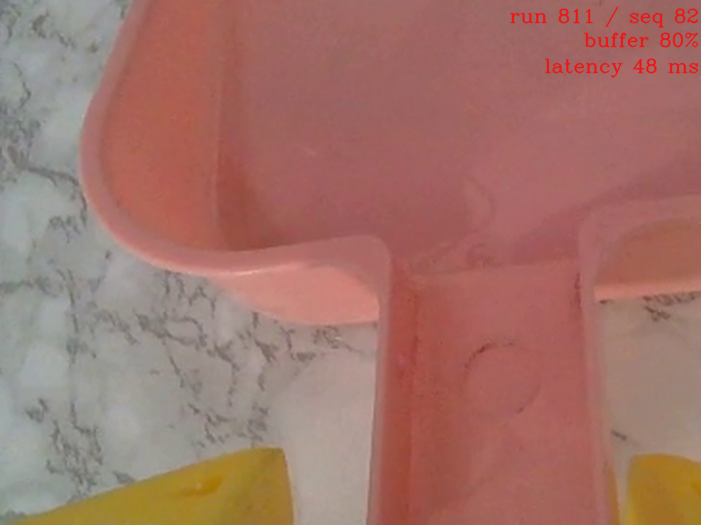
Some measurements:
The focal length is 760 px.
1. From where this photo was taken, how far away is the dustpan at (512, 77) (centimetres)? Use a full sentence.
The picture puts the dustpan at (512, 77) at a depth of 13.9 centimeters.
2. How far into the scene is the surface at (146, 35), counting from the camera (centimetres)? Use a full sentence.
The camera sees the surface at (146, 35) at a depth of 14.3 centimeters.
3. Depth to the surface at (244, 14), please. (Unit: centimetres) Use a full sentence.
Looking through the camera, the surface at (244, 14) is about 16.5 centimeters away.
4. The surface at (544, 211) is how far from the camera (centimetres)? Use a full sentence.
The camera's distance to the surface at (544, 211) comes out to 12.5 centimeters.
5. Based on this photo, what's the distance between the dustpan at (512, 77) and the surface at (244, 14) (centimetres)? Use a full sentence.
The vector from the dustpan at (512, 77) to the surface at (244, 14) has a length of 6.3 centimeters.
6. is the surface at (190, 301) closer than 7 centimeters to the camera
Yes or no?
No
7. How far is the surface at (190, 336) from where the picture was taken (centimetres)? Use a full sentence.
In this image, the depth of the surface at (190, 336) is roughly 14.5 centimeters.
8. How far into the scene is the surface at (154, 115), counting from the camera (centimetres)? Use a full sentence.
In this image, the depth of the surface at (154, 115) is roughly 14.0 centimeters.
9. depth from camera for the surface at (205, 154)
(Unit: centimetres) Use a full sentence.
The surface at (205, 154) appears at a camera distance of 15.1 centimeters.
